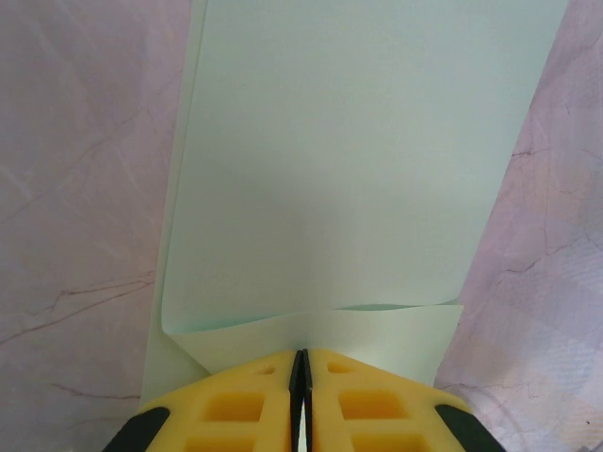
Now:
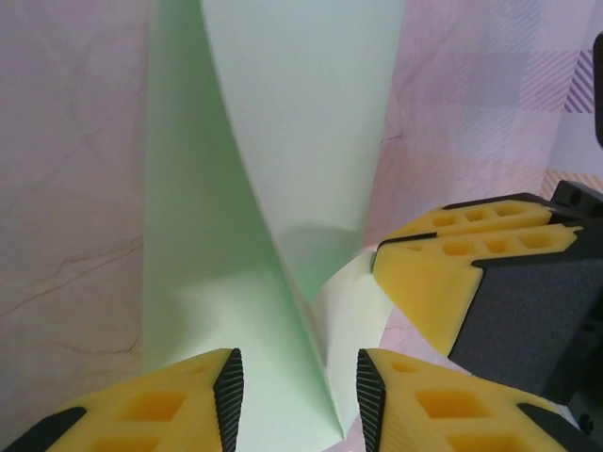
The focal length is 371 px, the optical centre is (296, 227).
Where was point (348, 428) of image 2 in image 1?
out of view
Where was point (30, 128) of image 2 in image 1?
[17, 136]
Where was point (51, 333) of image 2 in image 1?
[44, 373]
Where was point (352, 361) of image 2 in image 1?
hidden
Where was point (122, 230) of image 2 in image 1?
[134, 260]
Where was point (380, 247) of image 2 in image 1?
moved
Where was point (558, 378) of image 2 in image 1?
out of view
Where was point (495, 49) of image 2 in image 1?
out of view
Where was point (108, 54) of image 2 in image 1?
[120, 43]
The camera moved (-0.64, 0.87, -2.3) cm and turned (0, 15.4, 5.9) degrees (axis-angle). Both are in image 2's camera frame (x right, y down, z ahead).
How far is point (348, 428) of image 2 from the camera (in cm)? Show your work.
Same point in image 1: out of view, so can't triangulate
Estimated depth ~ 19.4 cm
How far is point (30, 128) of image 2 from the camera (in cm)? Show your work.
Same point in image 1: (17, 136)
Lens distortion: small
Corrected for the turn = (17, 136) rotated by (0, -15.4, -5.9) degrees = (-197, 152)
Shift in x = -197 - 30 = -227 px
Pixels from centre = -197 - 296 = -493 px
Depth = (focal length * move right - pixels from centre * move ahead) / shift = (371 * (-0.64) - (-493) * (-2.3)) / (-227) = (-237.44 - 1133.9) / (-227) = -1371.34 / (-227) = 6.0 cm
